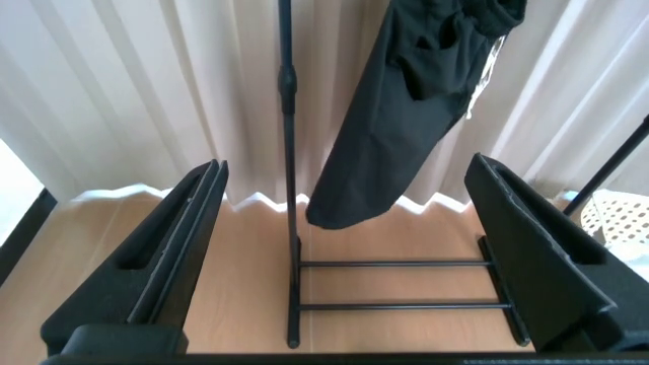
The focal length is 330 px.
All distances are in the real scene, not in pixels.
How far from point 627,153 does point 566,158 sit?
647mm

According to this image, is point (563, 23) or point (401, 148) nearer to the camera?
point (401, 148)

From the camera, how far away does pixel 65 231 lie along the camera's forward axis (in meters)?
1.341

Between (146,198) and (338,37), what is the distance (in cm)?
110.5

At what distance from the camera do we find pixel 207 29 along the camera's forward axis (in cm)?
90.1

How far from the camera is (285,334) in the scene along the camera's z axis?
3.516ft

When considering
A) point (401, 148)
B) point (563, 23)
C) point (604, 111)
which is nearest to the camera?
point (401, 148)

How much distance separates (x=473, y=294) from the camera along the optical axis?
1183 mm

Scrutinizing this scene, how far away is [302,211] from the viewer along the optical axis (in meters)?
1.420

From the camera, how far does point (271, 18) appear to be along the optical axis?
34.42 inches

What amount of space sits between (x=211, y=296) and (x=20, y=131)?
0.904m

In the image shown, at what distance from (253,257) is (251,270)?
5.7 centimetres

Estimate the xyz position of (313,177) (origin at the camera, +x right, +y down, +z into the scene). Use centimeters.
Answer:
(-2.8, -0.9, 130.1)

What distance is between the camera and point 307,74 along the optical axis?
987 millimetres

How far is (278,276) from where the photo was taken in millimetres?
1212

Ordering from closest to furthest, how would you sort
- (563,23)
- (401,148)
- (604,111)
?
1. (401,148)
2. (563,23)
3. (604,111)

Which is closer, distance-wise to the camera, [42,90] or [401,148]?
[401,148]

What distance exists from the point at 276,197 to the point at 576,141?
118.7 centimetres

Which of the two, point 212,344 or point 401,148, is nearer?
point 401,148

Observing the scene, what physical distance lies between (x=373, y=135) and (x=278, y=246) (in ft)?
3.017

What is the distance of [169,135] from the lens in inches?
47.37

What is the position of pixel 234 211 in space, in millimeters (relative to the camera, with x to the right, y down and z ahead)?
(-365, 132, 1410)

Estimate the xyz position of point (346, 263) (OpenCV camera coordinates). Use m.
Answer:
(0.095, 0.310, 1.241)
